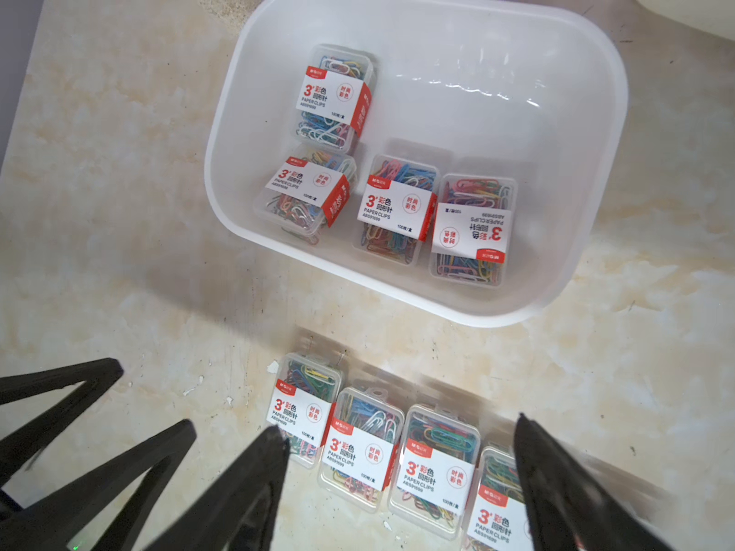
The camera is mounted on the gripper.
Laterally, the white storage box at (500, 96) lies away from the gripper tips by 7 cm to the right.
Looking down the gripper's axis, the fingertips are behind the white storage box at (500, 96) by 20 cm.
In the eye-in-hand camera, the up/down gap between the gripper's aim and the white storage box at (500, 96) is 9 cm up.
